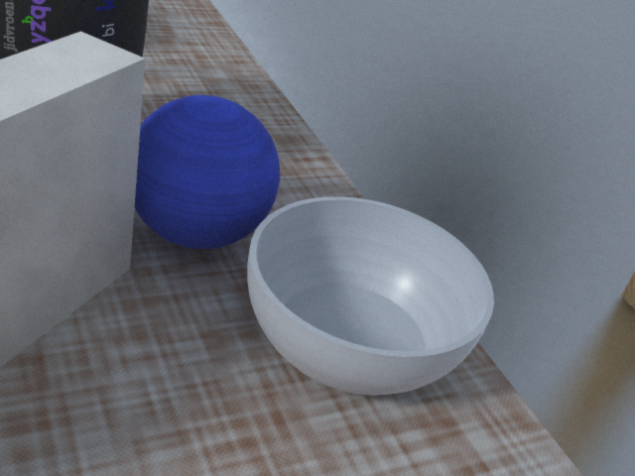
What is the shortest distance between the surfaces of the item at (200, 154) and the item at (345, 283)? 1 centimeter
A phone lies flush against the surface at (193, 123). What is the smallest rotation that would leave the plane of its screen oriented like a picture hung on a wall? 66 deg
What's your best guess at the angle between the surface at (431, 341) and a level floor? 46 deg
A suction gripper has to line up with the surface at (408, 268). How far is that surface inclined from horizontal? 62 deg
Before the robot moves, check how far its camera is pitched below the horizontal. 35 deg
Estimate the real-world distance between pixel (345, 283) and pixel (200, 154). 9 centimeters
